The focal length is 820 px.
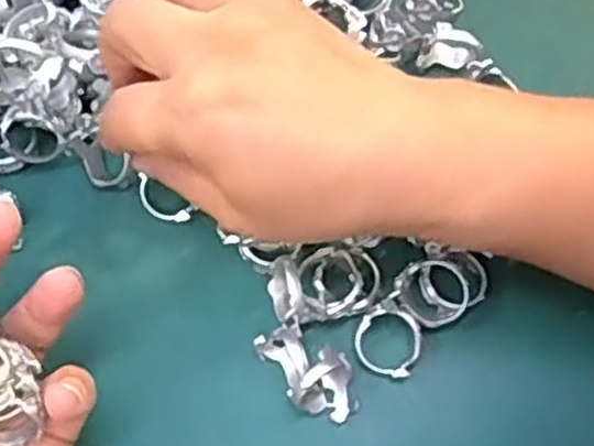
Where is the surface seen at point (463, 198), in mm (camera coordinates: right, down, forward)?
(50, -8, 251)

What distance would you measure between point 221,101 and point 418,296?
4.84 inches

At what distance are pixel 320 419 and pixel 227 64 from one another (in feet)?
0.450

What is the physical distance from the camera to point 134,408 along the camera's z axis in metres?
0.305

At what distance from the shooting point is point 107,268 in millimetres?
325

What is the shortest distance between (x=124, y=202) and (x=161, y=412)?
0.284 ft

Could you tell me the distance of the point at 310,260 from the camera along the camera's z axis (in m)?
0.319

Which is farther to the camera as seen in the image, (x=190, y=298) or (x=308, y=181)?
(x=190, y=298)

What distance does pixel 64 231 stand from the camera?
33.3cm

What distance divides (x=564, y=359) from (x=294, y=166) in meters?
0.141

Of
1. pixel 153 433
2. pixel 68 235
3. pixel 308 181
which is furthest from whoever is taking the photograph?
pixel 68 235

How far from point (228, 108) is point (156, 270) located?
10.5 cm

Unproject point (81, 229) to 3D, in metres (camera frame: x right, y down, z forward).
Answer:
(-0.089, 0.003, 0.332)

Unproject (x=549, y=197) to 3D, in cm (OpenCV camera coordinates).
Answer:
(7.6, -0.8, 25.0)

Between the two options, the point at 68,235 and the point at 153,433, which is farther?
the point at 68,235

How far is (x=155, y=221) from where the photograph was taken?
330 millimetres

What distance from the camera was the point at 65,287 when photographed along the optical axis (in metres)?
0.249

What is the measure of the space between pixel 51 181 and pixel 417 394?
0.563ft

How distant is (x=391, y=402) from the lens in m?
0.308

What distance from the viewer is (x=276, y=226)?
26.2cm

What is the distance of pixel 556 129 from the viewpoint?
10.21 inches

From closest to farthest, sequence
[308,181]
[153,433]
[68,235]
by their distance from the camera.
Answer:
[308,181]
[153,433]
[68,235]
